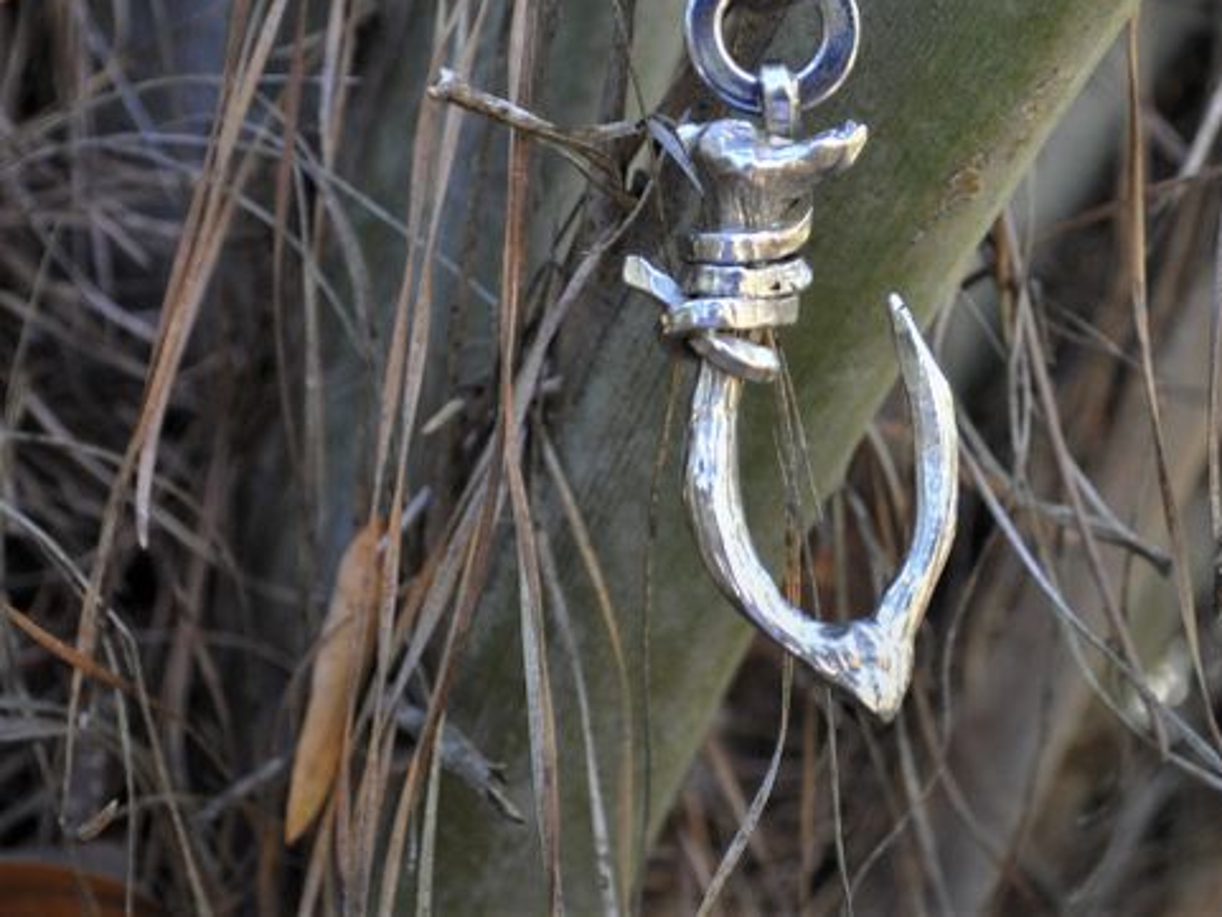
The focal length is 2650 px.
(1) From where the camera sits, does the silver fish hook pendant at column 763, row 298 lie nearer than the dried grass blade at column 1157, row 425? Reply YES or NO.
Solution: YES.
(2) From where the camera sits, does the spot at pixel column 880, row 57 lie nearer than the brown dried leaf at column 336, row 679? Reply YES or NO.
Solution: YES.
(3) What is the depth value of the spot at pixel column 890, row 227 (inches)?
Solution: That's 7.7 inches.
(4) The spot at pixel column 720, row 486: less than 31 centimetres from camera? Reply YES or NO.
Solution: YES.
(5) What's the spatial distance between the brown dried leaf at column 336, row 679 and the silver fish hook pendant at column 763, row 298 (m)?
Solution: I get 0.067 metres.
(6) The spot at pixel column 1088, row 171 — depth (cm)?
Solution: Looks like 29.6 centimetres.
